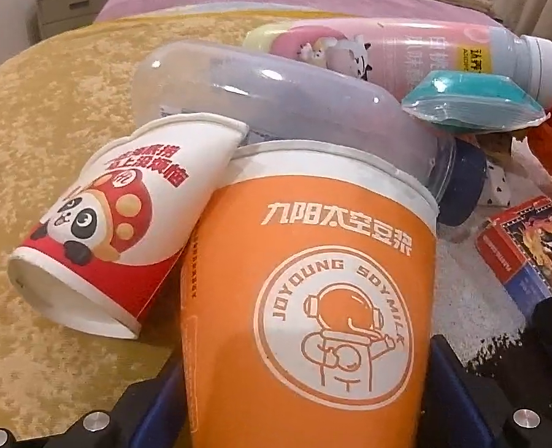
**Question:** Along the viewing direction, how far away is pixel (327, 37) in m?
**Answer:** 0.176

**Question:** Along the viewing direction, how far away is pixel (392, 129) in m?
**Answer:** 0.137

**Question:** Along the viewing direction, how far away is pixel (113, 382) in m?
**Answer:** 0.117

